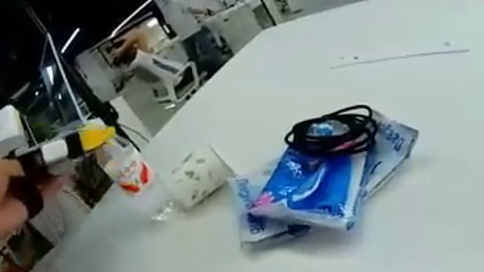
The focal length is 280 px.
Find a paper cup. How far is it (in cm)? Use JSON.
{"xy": [203, 172], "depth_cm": 35.5}
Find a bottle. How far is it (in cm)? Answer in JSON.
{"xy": [126, 168], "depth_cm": 36.7}
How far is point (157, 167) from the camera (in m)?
0.57
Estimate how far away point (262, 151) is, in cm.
40.4
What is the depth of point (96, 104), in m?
0.71
